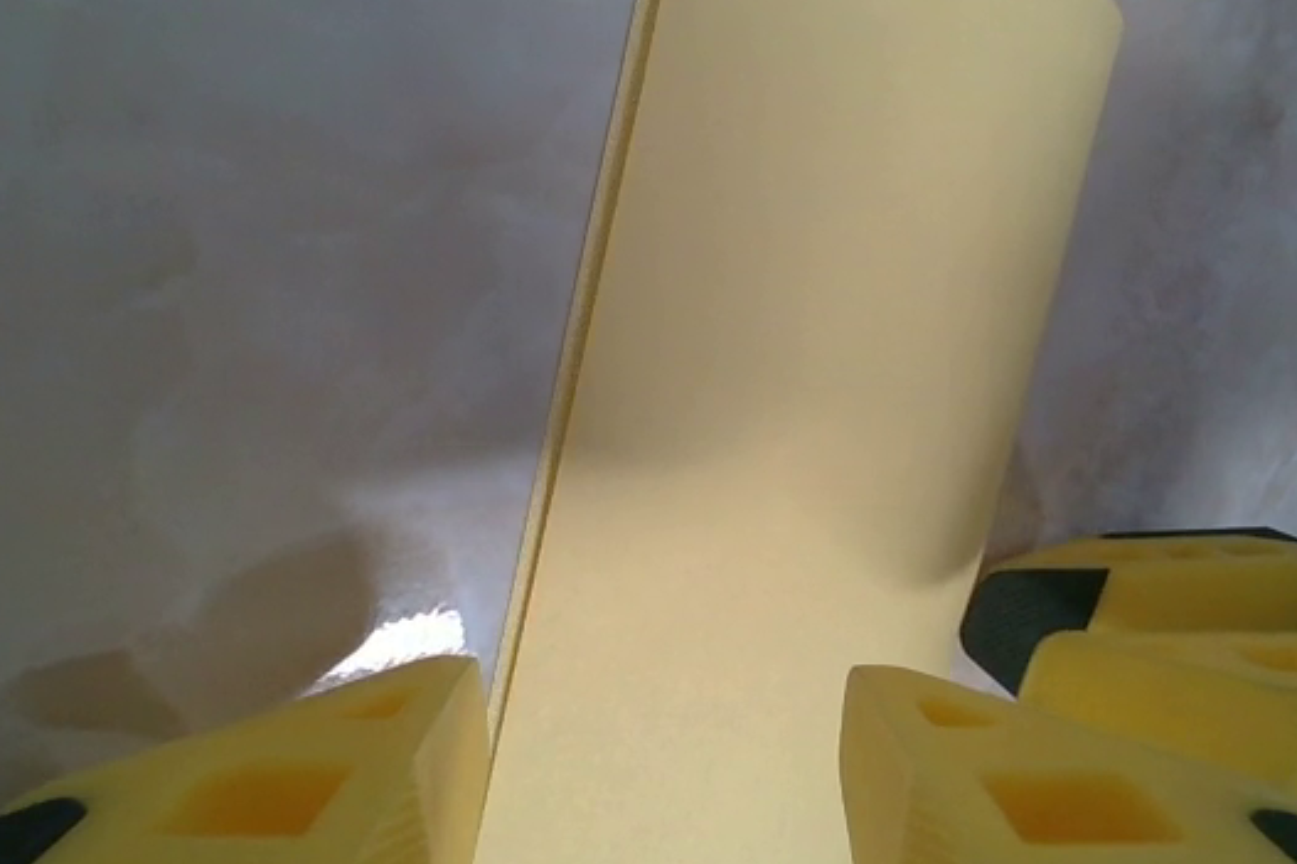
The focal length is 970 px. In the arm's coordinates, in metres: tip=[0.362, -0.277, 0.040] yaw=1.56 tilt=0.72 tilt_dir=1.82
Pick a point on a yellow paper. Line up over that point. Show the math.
Yellow paper: pixel (862, 87)
Where the gripper would land: (527, 605)
Gap right in the image: about 0.051 m
Gap up in the image: about 0.058 m
Image right, in the arm's axes = (cos(yaw), sin(yaw)) = (cos(1.56), sin(1.56)) = (0.011, 1.000)
Image up, in the arm's axes = (-sin(yaw), cos(yaw)) = (-1.000, 0.011)
Move = gap right * image right + gap up * image up = 0.051 * (0.011, 1.000) + 0.058 * (-1.000, 0.011) = (-0.057, 0.052) m
New position = tip + move = (0.362, -0.277) + (-0.057, 0.052) = (0.305, -0.225) m
Distance to move = sqrt((-0.057)^2 + 0.052^2) = 0.077 m
Lined up before moving (within 0.02 m)? 0.077 >= 0.02, so no
